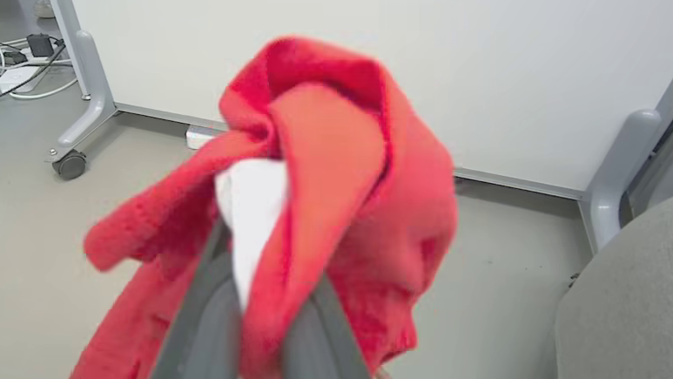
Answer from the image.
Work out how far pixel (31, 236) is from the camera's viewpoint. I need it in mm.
689 mm.

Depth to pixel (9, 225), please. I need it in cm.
70.1 cm.

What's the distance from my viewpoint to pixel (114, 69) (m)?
0.816 m.

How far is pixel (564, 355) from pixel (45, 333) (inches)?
26.2 in.

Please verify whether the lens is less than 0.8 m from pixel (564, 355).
Yes.

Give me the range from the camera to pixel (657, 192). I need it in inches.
28.2 in.

